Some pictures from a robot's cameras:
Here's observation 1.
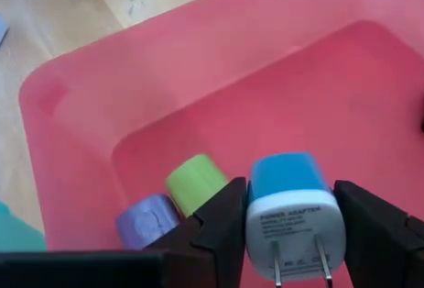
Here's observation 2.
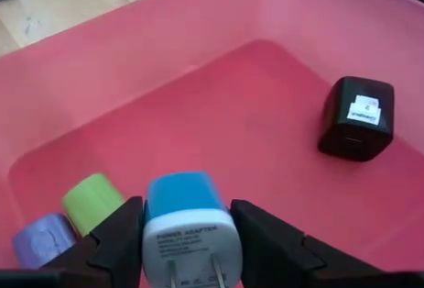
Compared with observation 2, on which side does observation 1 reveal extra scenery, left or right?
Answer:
left
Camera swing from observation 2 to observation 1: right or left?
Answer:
left
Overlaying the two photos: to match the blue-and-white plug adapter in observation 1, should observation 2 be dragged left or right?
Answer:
right
